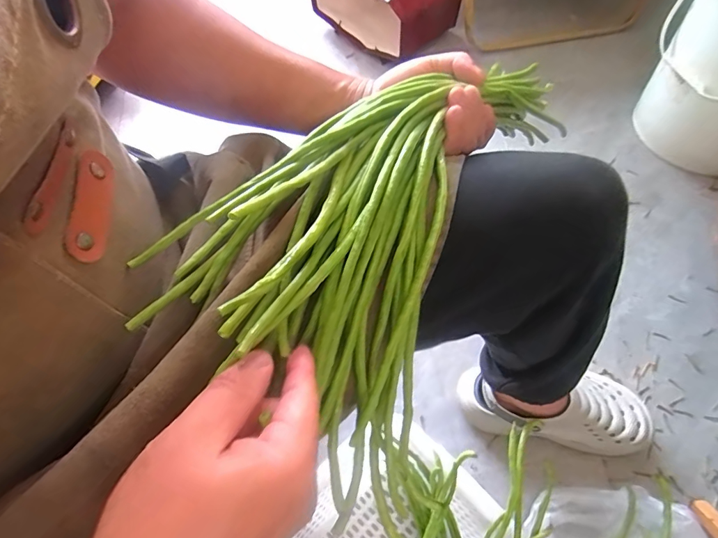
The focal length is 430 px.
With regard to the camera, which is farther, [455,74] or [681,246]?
[681,246]

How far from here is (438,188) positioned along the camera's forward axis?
30.6 cm

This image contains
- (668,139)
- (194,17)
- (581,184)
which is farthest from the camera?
(668,139)

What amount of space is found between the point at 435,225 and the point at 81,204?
0.20 m

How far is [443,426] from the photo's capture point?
0.69 m

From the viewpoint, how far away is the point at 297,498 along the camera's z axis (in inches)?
7.04

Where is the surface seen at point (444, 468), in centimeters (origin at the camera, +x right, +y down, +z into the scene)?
(10.6, 24.6, 53.1)

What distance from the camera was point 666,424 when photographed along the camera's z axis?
0.67 m

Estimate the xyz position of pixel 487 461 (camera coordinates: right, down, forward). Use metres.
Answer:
(0.197, 0.292, 0.653)

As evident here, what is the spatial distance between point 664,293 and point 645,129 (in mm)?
390

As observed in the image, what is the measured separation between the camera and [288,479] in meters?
0.18

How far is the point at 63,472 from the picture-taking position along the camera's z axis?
0.20 meters

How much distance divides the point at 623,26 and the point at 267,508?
1.34 meters

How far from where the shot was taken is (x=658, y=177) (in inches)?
36.49

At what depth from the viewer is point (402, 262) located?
28.6 cm

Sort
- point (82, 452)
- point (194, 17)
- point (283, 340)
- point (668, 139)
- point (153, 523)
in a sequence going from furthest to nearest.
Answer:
point (668, 139) → point (194, 17) → point (283, 340) → point (82, 452) → point (153, 523)

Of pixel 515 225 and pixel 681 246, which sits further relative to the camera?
pixel 681 246

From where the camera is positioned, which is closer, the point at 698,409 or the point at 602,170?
the point at 602,170

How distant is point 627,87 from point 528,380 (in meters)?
0.90

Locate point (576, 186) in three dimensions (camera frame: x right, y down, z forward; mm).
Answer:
(156, -59, 306)

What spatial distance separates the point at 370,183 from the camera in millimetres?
292

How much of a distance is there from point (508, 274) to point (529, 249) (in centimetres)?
2.4

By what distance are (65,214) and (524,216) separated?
0.915 ft
